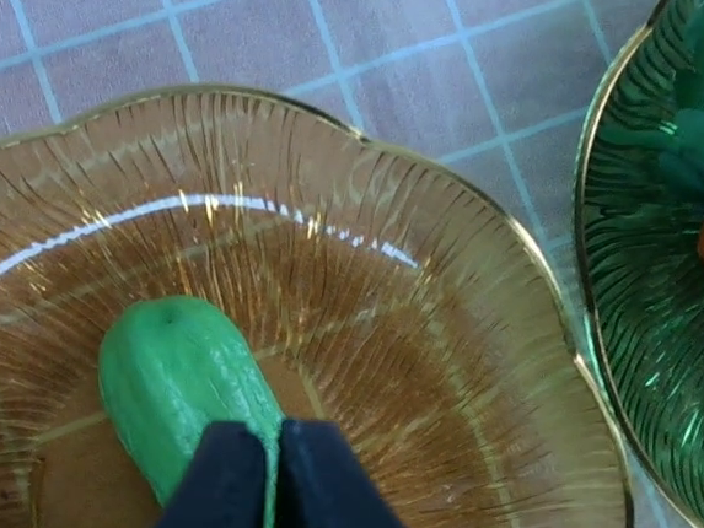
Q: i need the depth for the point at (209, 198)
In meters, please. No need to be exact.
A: Somewhere near 0.34 meters.
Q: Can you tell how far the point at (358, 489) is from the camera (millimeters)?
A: That's 99 millimeters.
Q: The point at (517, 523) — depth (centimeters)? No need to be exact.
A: 35 centimeters, roughly.
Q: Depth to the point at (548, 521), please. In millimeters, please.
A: About 350 millimeters from the camera.
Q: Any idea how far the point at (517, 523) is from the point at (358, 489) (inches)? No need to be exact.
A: Roughly 10 inches.
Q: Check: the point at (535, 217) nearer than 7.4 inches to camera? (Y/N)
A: N.
